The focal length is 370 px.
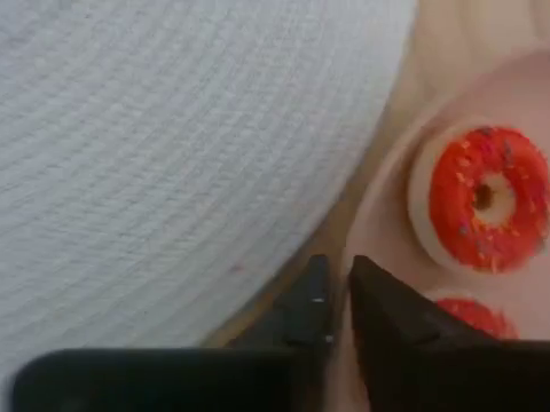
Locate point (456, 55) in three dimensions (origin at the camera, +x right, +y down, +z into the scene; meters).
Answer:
(0.068, -0.056, 0.133)

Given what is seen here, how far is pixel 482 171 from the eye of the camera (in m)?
0.112

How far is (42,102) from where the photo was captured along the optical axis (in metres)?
0.111

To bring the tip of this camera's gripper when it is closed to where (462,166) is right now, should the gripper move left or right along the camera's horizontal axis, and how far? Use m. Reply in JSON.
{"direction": "right", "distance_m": 0.037}

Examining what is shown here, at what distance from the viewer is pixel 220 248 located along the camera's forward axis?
0.379 ft

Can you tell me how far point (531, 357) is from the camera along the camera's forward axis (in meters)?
0.034

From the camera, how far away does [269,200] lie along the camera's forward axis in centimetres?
11.8

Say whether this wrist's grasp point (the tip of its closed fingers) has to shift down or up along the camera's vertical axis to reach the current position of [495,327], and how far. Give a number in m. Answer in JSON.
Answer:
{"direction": "down", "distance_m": 0.021}

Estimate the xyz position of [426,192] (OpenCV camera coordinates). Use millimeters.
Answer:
(48, -4, 114)

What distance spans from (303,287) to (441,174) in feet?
0.201

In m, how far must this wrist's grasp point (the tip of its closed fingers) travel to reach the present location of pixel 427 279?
0.036

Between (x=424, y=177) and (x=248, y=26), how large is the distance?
74 mm

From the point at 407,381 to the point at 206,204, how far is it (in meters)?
0.075

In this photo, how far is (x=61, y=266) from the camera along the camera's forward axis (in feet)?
0.360

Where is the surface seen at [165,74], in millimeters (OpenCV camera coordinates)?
(-33, -40, 116)

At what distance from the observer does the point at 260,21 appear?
12.1 cm

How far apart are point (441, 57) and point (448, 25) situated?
0.013 m

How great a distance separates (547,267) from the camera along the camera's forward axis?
0.427ft

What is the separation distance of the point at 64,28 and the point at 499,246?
0.479ft

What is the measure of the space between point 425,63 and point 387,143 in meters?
0.034

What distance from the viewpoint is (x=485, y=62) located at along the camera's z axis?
13.5 centimetres

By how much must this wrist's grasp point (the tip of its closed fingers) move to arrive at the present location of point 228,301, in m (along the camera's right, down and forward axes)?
(-0.034, 0.010, 0.008)
